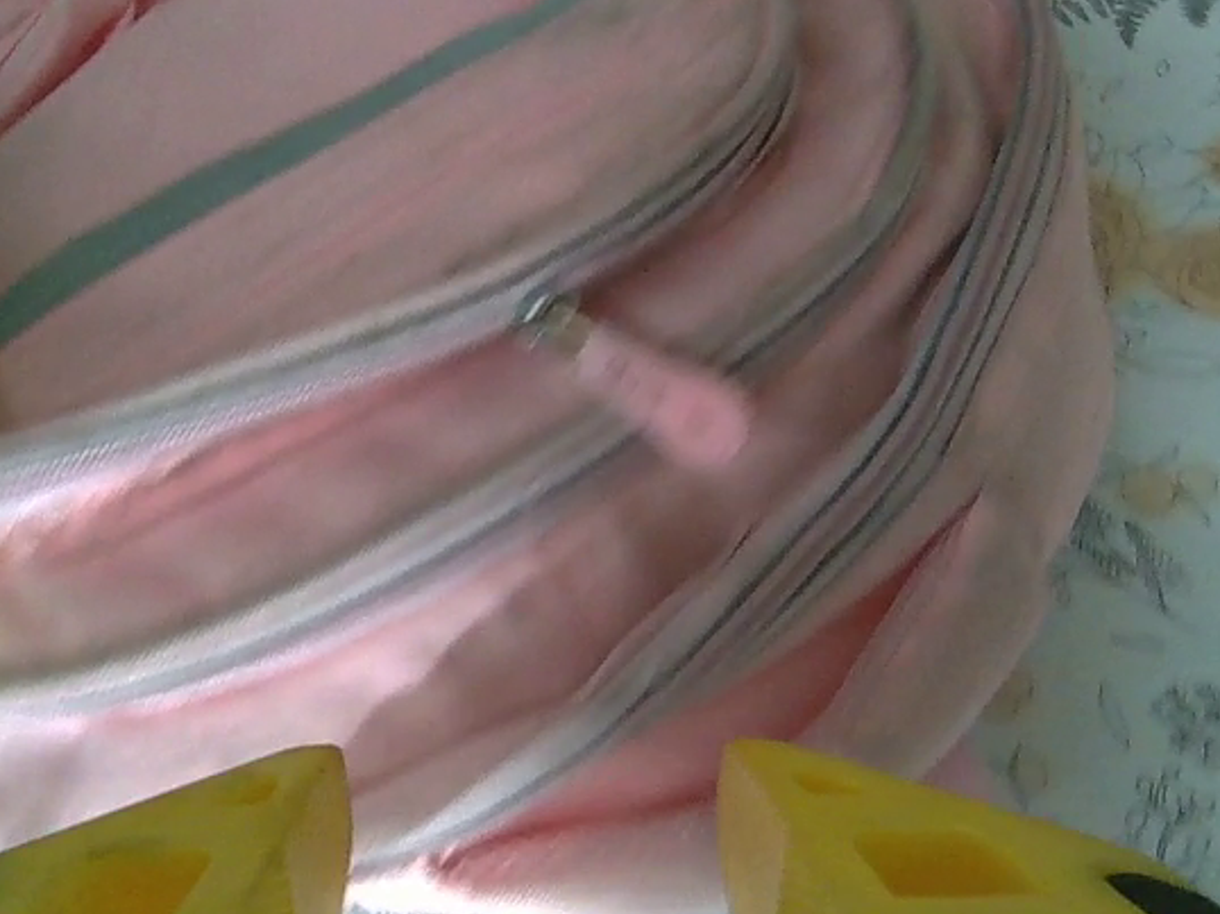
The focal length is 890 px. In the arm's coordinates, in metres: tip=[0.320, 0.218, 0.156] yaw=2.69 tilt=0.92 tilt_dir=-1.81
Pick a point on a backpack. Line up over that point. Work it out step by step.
Backpack: at (520, 352)
Going straight down, the gripper lands at: (644, 822)
Offset right in the picture ≈ -0.010 m
Offset up in the picture ≈ 0.073 m
Picture right, in the arm's axes = (cos(yaw), sin(yaw)) = (cos(2.69), sin(2.69)) = (-0.900, 0.436)
Picture up, in the arm's axes = (-sin(yaw), cos(yaw)) = (-0.436, -0.900)
Move = offset right · picture right + offset up · picture up = -0.010 · (-0.900, 0.436) + 0.073 · (-0.436, -0.900) = (-0.023, -0.070) m
Goal = tip + move = (0.320, 0.218) + (-0.023, -0.070) = (0.297, 0.148) m
Distance to move = √((-0.023)² + (-0.070)²) = 0.074 m
Lined up already (within 0.02 m)? 0.074 ≥ 0.02, so no
